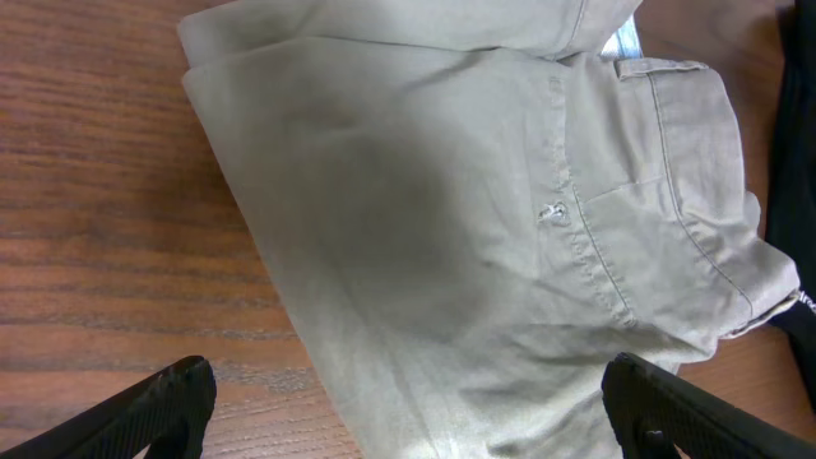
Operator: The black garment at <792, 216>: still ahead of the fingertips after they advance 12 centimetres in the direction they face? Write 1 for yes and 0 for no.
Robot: 1
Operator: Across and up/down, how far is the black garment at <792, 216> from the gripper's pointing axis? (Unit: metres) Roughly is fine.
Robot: It's 0.32 metres right and 0.07 metres down.
